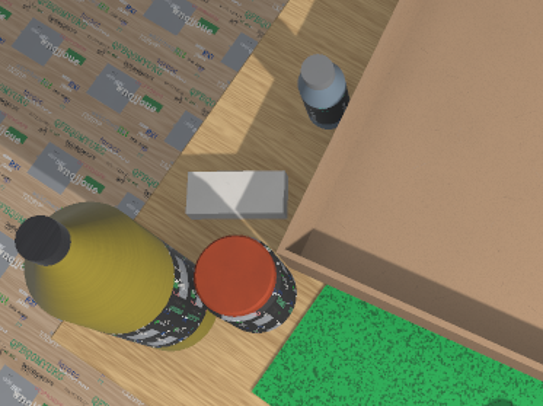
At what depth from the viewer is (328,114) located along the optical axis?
33.88 inches

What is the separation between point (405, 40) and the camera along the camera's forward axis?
2.986 feet

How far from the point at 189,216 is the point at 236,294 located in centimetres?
15.7

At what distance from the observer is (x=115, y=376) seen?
0.878m

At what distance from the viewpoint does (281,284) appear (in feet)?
2.547

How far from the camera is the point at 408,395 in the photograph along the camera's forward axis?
824 millimetres

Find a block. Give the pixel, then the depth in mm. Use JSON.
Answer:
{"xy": [238, 195], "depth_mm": 876}

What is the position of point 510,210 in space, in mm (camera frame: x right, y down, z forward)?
(229, 7, 849)

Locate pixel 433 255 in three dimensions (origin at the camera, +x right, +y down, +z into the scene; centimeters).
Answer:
(15.4, 5.0, 85.1)

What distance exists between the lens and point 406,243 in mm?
858

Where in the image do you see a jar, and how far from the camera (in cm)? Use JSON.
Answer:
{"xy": [245, 284], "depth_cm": 75.5}

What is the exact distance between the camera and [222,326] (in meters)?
0.872

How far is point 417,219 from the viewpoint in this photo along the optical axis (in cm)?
86.2
